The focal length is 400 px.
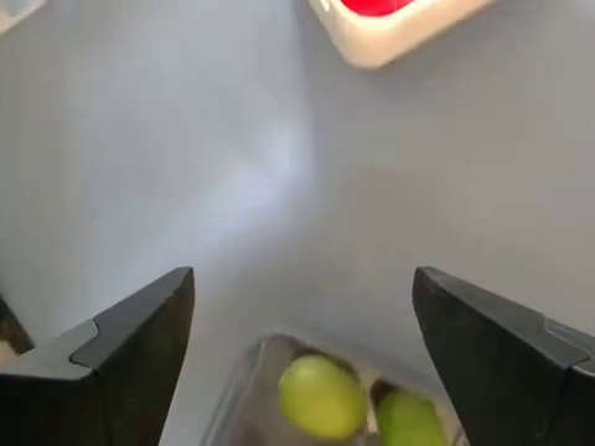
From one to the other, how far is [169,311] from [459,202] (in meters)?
0.262

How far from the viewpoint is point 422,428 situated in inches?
9.82

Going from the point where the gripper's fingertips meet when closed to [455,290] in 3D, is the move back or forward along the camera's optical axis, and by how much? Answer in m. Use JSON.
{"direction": "back", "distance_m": 0.019}

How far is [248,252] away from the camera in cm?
31.1

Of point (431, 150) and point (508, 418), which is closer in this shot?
point (508, 418)

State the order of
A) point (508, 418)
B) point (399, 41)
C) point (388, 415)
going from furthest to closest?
point (399, 41), point (388, 415), point (508, 418)

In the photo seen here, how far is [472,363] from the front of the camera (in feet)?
0.271

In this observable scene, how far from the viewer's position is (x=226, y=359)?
30.9cm

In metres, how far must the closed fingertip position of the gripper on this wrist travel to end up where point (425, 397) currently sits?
0.199

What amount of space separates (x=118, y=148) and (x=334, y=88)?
0.181m

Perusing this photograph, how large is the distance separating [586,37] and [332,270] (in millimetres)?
247

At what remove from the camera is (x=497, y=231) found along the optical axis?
296mm

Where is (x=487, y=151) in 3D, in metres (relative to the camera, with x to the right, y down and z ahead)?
(0.138, -0.052, 0.298)

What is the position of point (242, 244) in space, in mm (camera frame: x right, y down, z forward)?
(-43, 17, 312)

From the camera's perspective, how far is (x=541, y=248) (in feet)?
0.964

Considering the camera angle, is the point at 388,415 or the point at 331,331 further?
the point at 331,331

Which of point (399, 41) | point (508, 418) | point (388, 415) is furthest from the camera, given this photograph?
point (399, 41)

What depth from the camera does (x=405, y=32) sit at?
0.938ft

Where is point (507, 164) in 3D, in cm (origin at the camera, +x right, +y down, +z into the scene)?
(15.1, -4.3, 29.7)

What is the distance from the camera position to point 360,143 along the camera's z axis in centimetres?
30.7

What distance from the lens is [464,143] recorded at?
0.984 ft

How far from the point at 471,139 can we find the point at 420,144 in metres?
0.036

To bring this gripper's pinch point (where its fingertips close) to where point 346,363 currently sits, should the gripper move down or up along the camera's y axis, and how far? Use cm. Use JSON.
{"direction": "down", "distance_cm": 8.5}

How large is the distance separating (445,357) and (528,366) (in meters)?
0.026

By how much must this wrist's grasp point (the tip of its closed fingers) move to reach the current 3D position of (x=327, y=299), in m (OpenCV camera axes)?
(0.018, 0.039, 0.196)

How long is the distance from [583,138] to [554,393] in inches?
11.66
